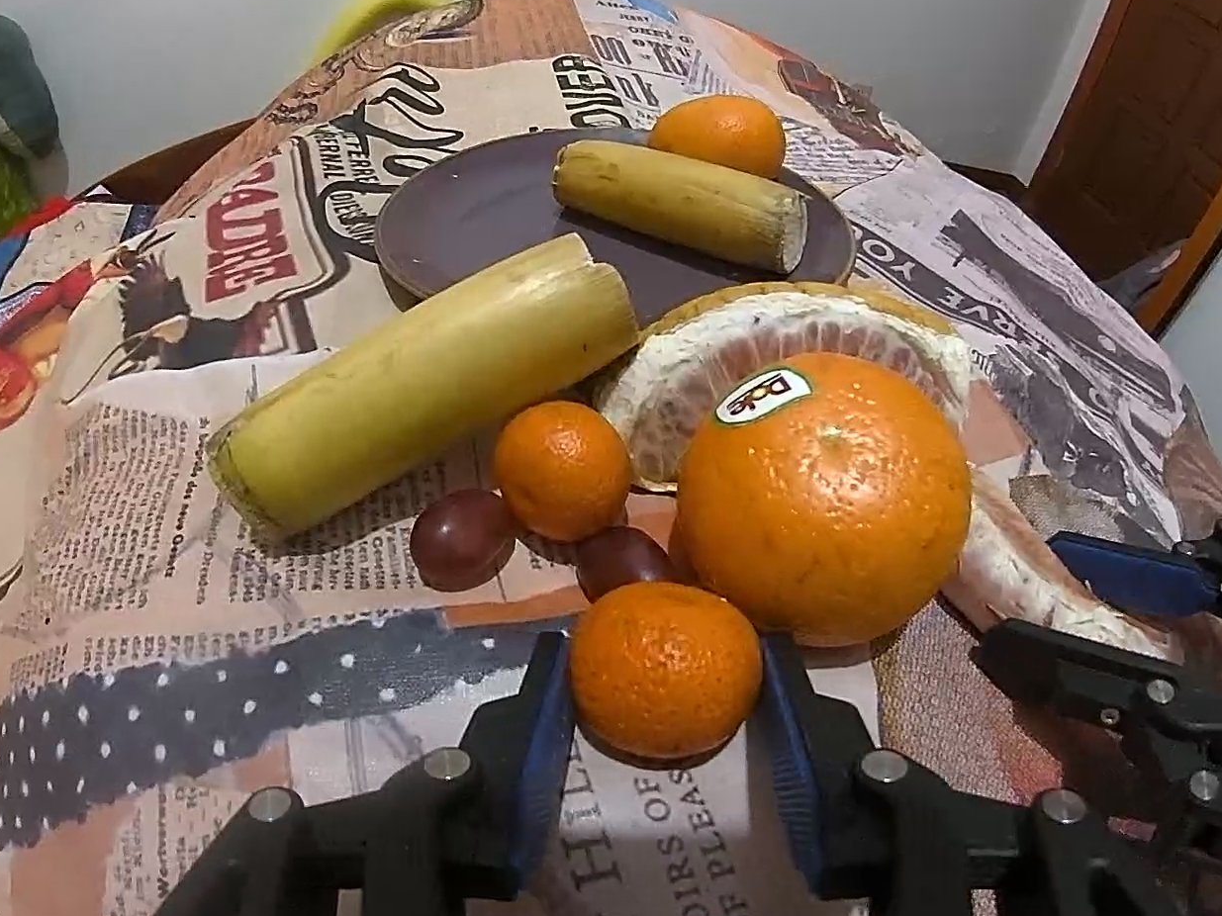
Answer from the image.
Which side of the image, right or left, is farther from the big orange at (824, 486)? Left.
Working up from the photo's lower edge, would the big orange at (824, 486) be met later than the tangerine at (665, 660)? Yes.
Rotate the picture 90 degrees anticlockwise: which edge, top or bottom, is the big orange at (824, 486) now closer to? Top.
